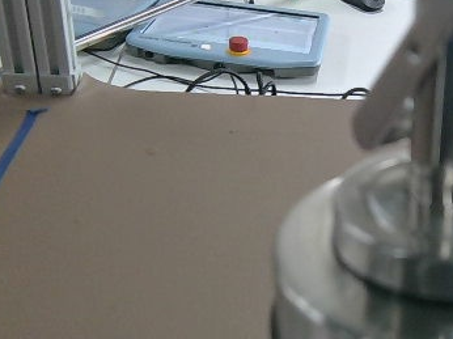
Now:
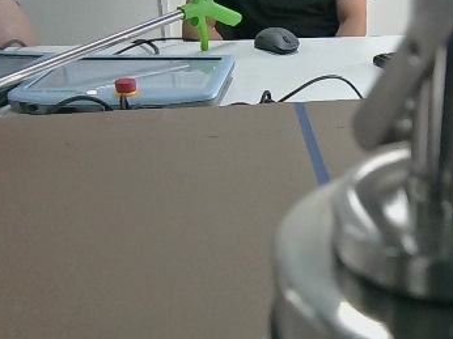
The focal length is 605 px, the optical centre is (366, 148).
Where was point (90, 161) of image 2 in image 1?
[257, 155]
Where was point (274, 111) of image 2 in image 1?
hidden
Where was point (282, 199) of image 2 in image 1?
hidden
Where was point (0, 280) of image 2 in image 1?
[225, 283]
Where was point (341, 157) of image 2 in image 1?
out of view
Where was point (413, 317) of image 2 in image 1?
moved
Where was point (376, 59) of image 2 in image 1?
out of view
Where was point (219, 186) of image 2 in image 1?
hidden
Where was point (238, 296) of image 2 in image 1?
hidden
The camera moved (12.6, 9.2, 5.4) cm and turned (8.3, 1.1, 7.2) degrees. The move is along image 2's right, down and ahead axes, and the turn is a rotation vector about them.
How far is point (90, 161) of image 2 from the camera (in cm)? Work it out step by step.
In image 1: (257, 155)
Lens distortion: small
Without the rotation = (257, 155) rotated by (-8.3, -1.1, -7.2) degrees = (251, 258)
Shift in x = 251 - 90 = 161 px
Pixels from centre = 251 - 366 = -115 px
Depth = (focal length * move right - pixels from centre * move ahead) / shift = (605 * 12.6 - (-115) * 5.4) / 161 = (7623 - (-621)) / 161 = 8244 / 161 = 51.2 cm
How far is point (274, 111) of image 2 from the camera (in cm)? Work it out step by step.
In image 1: hidden, so can't triangulate
Depth by eye ≈ 63.4 cm
